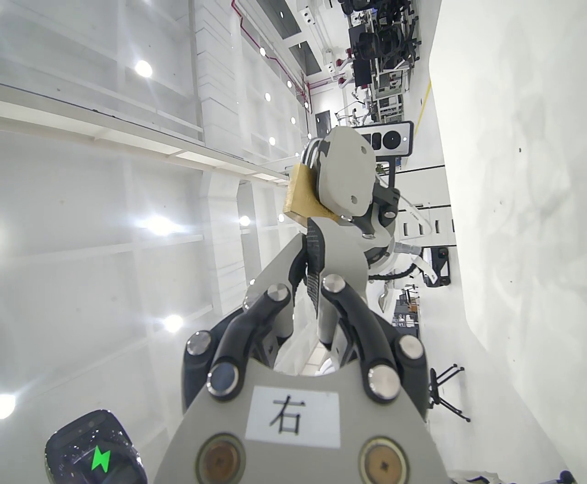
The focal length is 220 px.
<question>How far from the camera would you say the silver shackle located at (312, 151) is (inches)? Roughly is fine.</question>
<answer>Somewhere near 5 inches.</answer>
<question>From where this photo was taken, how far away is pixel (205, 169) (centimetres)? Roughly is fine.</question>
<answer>Roughly 354 centimetres from the viewpoint.</answer>
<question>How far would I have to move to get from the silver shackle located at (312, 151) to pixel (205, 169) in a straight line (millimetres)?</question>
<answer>Approximately 3848 millimetres.</answer>
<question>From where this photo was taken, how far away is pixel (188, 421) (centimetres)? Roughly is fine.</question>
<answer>Roughly 5 centimetres from the viewpoint.</answer>
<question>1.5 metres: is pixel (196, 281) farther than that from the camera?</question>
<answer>Yes</answer>
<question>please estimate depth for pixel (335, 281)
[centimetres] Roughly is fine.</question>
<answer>Pixel (335, 281) sits about 9 centimetres away.</answer>
